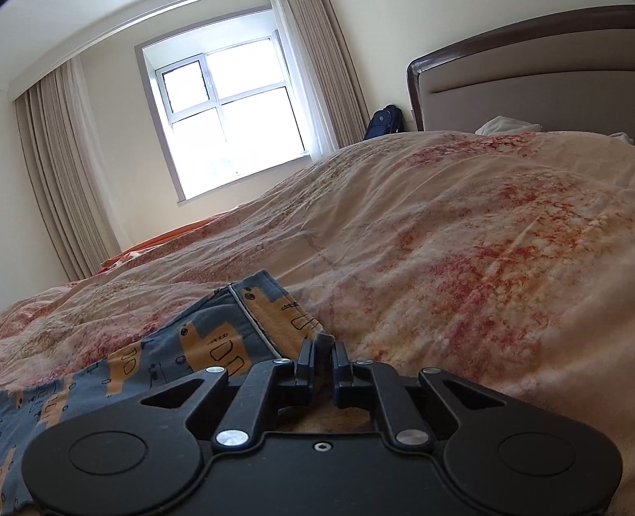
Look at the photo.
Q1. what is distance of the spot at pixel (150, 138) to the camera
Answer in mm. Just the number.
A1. 2284

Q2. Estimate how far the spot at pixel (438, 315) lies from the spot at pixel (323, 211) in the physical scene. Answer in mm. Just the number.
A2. 226

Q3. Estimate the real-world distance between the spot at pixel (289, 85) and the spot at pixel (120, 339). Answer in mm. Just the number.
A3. 3424

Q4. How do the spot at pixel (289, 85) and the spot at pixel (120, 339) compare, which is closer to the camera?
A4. spot at pixel (120, 339)

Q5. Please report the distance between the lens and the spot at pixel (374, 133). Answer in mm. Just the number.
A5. 2242

